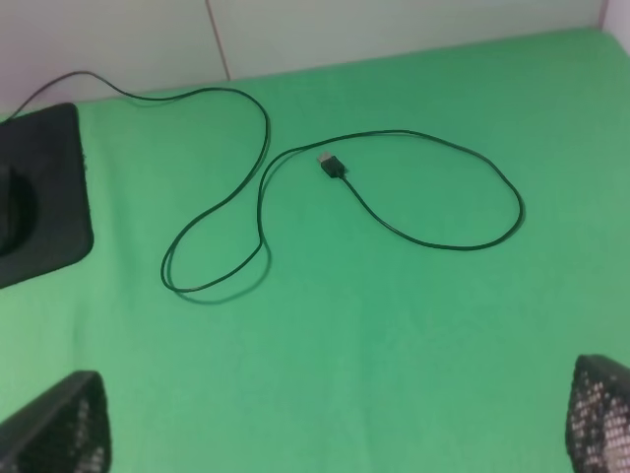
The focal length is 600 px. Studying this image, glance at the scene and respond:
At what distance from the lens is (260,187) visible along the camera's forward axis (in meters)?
0.549

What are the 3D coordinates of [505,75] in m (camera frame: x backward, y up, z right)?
(-0.626, 0.168, 0.195)

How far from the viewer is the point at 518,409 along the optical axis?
15.32 inches

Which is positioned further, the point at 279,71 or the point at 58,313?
the point at 279,71

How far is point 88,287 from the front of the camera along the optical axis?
48.9cm

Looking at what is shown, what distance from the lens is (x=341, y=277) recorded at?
0.473 meters

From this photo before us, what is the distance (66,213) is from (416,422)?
359 mm

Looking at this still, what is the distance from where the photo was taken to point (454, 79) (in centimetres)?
63.0

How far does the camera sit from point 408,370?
414mm

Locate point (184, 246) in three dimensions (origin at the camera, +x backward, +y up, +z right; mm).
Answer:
(-509, -8, -112)

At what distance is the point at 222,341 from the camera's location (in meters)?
0.443

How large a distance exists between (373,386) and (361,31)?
15.54 inches

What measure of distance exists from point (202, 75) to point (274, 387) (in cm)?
38.2

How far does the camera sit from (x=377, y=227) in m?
0.504

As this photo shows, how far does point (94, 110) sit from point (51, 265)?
0.214 metres

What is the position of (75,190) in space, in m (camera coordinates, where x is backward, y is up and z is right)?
(-0.564, 0.044, -0.226)

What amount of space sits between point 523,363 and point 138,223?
33.7 cm

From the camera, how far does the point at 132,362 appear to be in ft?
1.439

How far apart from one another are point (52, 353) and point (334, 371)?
211 mm

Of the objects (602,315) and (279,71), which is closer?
(602,315)

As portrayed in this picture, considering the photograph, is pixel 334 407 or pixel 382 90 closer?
pixel 334 407
